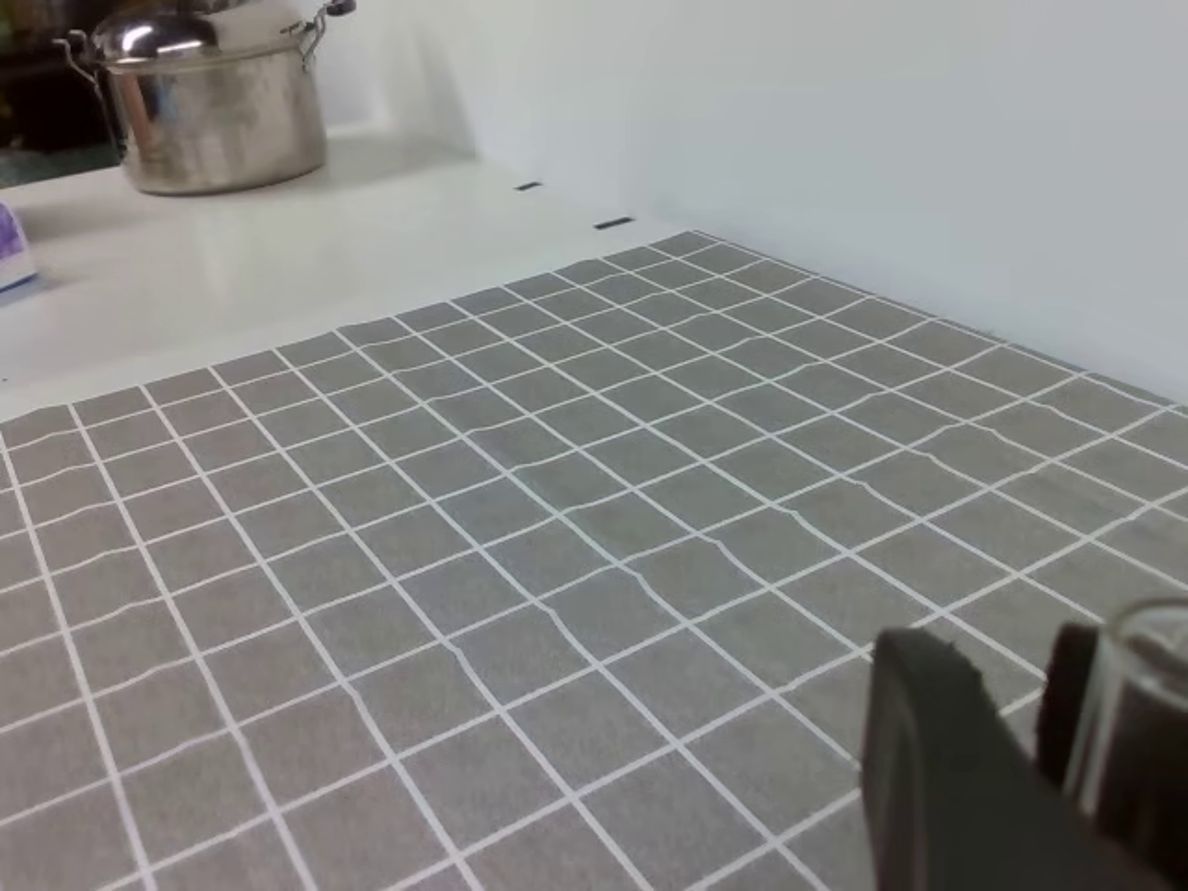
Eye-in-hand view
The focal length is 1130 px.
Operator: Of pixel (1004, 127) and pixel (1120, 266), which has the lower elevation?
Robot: Pixel (1120, 266).
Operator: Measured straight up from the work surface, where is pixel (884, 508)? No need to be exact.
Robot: 0.00 m.
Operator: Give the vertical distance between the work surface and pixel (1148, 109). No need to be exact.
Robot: 0.13 m.
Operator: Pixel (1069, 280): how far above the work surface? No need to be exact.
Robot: 0.04 m.
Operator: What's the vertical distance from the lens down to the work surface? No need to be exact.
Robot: 0.25 m.
